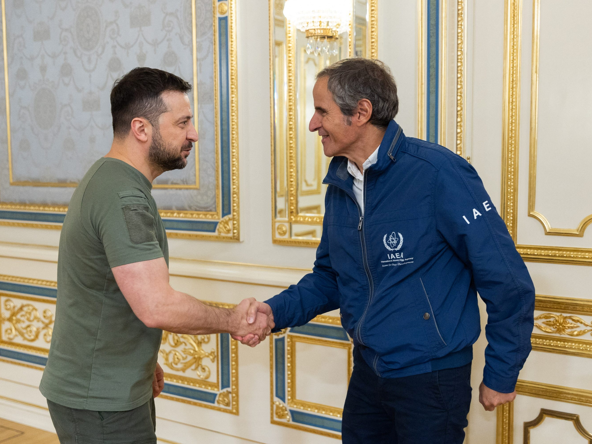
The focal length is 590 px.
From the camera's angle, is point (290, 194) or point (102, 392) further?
point (290, 194)

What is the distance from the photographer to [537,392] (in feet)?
7.26

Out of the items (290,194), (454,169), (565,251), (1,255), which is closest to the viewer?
(454,169)

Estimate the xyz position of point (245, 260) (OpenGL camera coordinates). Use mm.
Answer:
(-236, -181, -2797)

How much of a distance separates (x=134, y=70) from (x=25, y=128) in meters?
2.05

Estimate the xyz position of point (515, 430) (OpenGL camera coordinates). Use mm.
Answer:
(839, -795, -2268)

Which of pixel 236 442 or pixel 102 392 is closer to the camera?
pixel 102 392

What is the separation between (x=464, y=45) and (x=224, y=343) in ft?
5.60

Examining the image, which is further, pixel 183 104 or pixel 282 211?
pixel 282 211

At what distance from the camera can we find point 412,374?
1.60 metres

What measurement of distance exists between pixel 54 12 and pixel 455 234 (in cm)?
272

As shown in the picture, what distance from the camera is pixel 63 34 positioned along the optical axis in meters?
3.25

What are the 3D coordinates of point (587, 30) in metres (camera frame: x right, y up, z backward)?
(1.01, 0.66, -2.05)

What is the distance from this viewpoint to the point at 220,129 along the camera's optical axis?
2.76 metres

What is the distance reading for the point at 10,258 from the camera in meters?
3.54

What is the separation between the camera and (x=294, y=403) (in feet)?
8.86

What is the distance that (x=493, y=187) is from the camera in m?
2.24

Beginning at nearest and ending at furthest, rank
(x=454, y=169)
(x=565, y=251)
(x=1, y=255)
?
(x=454, y=169)
(x=565, y=251)
(x=1, y=255)

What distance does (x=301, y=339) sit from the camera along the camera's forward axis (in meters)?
2.68

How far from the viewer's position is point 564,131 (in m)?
2.10

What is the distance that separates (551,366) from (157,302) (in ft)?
4.89

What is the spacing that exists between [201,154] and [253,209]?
14.5 inches

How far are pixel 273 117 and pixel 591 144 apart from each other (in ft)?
4.16
